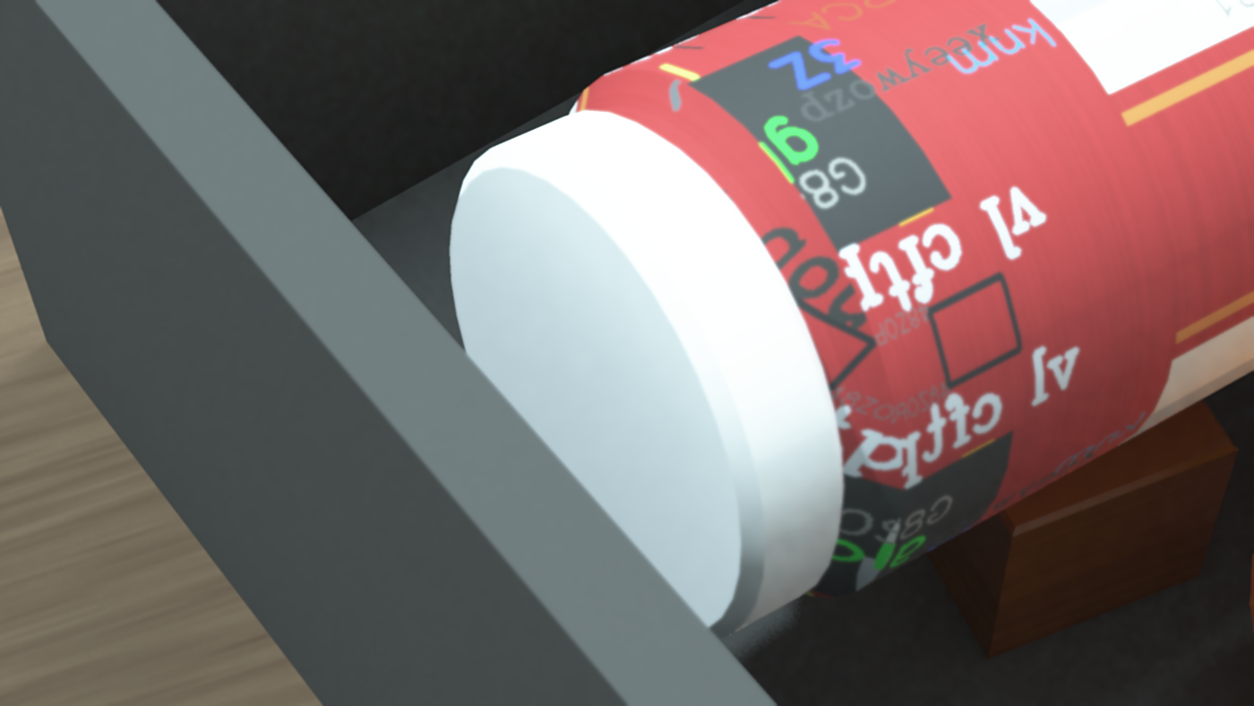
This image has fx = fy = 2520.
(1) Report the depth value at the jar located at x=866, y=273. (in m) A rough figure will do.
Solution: 0.28 m
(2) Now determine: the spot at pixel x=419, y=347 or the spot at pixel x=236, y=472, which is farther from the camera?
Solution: The spot at pixel x=236, y=472
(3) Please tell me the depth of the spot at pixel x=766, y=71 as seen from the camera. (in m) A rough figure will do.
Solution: 0.30 m
